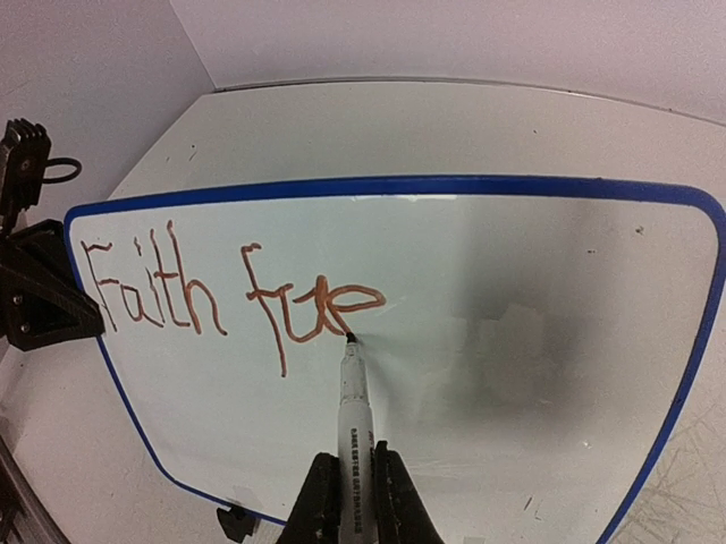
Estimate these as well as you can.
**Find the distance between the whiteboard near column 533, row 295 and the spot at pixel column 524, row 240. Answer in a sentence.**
In the real scene, the whiteboard near column 533, row 295 and the spot at pixel column 524, row 240 are separated by 1.8 cm, point to point.

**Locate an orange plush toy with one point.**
I can't answer that: there isn't an orange plush toy in the photo.

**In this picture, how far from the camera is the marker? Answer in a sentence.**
Measured from the camera, the marker is 10.8 cm away.

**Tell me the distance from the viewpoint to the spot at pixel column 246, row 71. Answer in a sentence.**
The spot at pixel column 246, row 71 appears at a camera distance of 69.4 cm.

